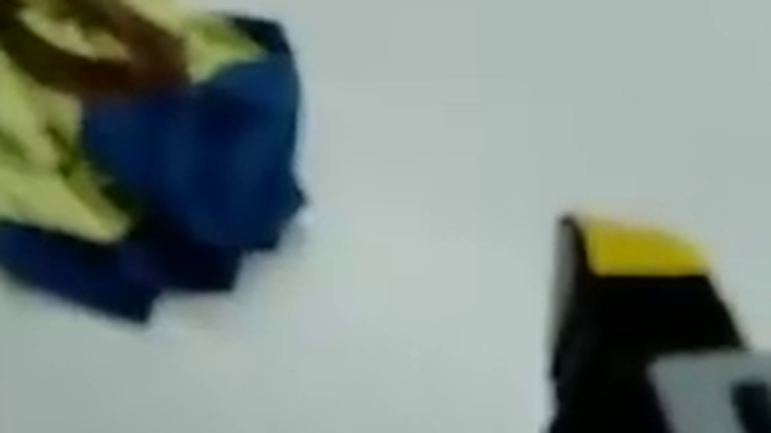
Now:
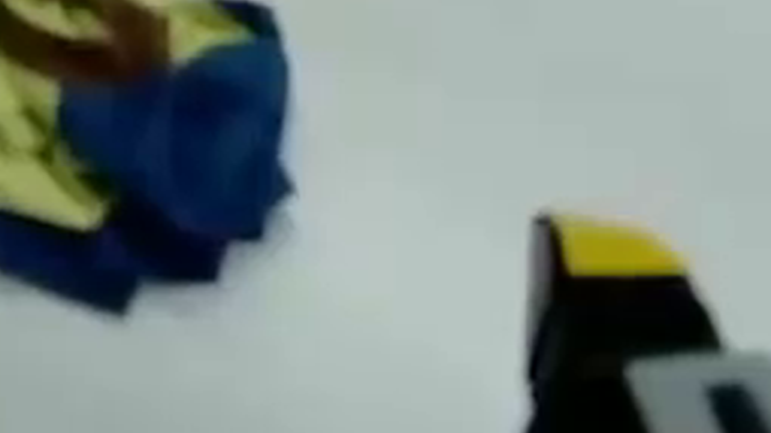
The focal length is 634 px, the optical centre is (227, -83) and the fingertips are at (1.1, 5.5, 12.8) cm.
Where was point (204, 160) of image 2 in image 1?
[223, 174]
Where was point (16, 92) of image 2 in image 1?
[37, 110]
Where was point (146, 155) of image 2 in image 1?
[166, 170]
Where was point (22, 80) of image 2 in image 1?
[43, 98]
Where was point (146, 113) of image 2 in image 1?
[165, 129]
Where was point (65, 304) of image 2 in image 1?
[86, 313]
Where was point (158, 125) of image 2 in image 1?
[177, 141]
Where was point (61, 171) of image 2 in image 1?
[83, 185]
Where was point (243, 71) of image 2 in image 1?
[258, 87]
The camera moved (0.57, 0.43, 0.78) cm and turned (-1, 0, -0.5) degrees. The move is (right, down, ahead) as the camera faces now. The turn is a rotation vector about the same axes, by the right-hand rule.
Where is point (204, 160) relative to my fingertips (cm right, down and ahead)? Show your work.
Same point in image 1: (223, 174)
Lens distortion: small
Without the rotation = (223, 174) rotated by (1, 0, 0.5) degrees = (221, 161)
Shift in x = 221 - 204 = 17 px
Pixels from centre = 221 - 227 = -6 px
Depth = (focal length * move right - pixels from centre * move ahead) / shift = (634 * 0.57 - (-6) * 0.78) / 17 = (361.38 - (-4.68)) / 17 = 366.06 / 17 = 21.5 cm
Right of the camera ≈ -0.8 cm
Down from the camera ≈ 8.7 cm
From the fingertips = (right, down, depth) - fingertips = (-0.8, 8.7, 21.5) - (1.1, 5.5, 12.8) = (-1.9, 3.2, 8.7) cm
If I closed now, would that point be between the fingertips? no
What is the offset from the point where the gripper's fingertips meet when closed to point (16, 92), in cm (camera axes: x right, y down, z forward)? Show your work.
Same point in image 1: (37, 110)
Lens distortion: too large to triangulate
Estimated depth ≈ 22.9 cm
Right of the camera ≈ -8.2 cm
Down from the camera ≈ 6.7 cm
From the fingertips = (right, down, depth) - fingertips = (-8.2, 6.7, 22.9) - (1.1, 5.5, 12.8) = (-9.3, 1.2, 10.1) cm
If I closed now, would that point be between the fingertips? no
